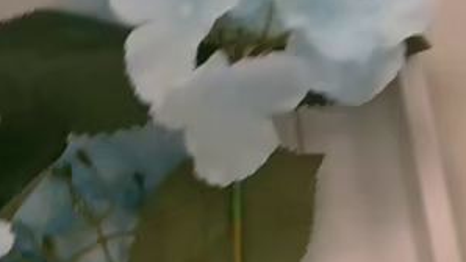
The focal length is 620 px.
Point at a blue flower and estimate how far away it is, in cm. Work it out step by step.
Position in the image: (229, 123)
Edge pixels: (189, 152), (295, 59)
Span in the image = sqrt((295 - 189)**2 + (152 - 59)**2) = 141 px
Real span ~ 5.5 cm
Depth = focal length * real span / span in the image = 620 * 5.5 / 141 = 24.2 cm
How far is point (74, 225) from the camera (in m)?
0.26
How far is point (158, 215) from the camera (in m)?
0.27
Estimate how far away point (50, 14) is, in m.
0.25
